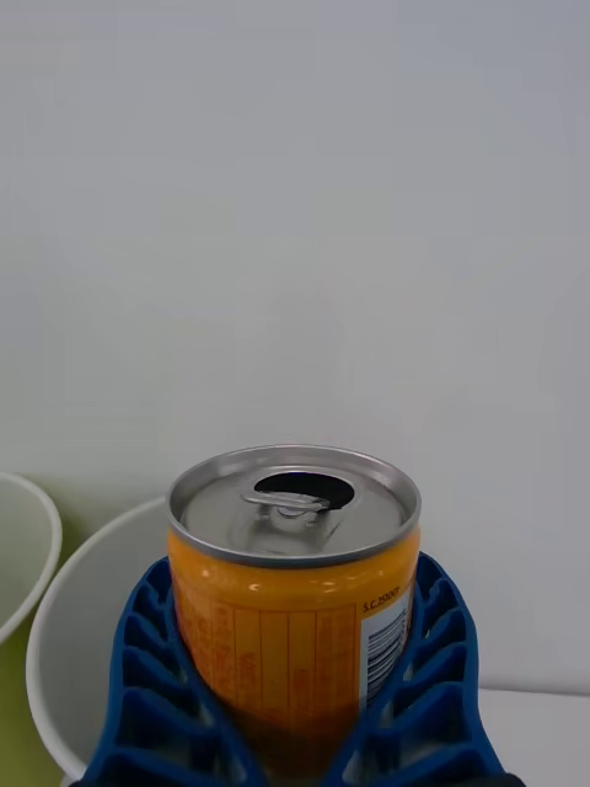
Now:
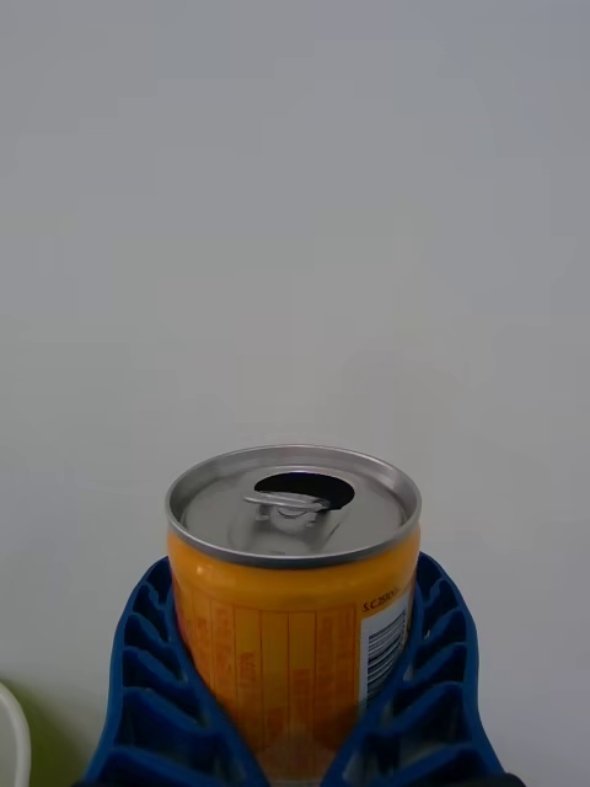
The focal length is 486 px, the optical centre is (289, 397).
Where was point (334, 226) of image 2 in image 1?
[299, 141]
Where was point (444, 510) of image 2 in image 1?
[358, 349]
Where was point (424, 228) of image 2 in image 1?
[360, 149]
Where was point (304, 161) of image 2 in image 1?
[280, 89]
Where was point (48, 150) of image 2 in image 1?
[76, 48]
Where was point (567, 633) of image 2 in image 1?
[429, 436]
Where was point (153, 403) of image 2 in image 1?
[157, 264]
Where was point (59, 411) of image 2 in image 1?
[80, 266]
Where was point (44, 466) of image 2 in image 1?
[66, 310]
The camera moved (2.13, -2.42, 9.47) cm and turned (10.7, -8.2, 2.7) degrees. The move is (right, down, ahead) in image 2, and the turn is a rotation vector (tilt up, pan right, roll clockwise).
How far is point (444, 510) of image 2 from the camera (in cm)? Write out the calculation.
Match in image 1: (358, 349)
Lens distortion: small
Corrected for the turn = (358, 349) rotated by (-10.7, 8.2, -2.7) degrees = (431, 435)
Disparity in y = 435 - 510 = -75 px
Pixels from centre = 435 - 397 = 38 px
Depth = (focal length · move down - pixels from centre · move ahead) / disparity = (486 · (-2.42) - 38 · 9.47) / (-75) = (-1176.12 - 359.86) / (-75) = -1535.98 / (-75) = 20.5 cm
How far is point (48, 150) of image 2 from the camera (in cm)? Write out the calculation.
Match in image 1: (76, 48)
Lens distortion: small
Corrected for the turn = (76, 48) rotated by (-10.7, 8.2, -2.7) degrees = (160, 190)
Disparity in x = 160 - 48 = 112 px
Pixels from centre = 160 - 289 = -129 px
Depth = (focal length · move right - pixels from centre · move ahead) / disparity = (486 · 2.13 - (-129) · 9.47) / 112 = (1035.18 - (-1221.63)) / 112 = 2256.81 / 112 = 20.2 cm
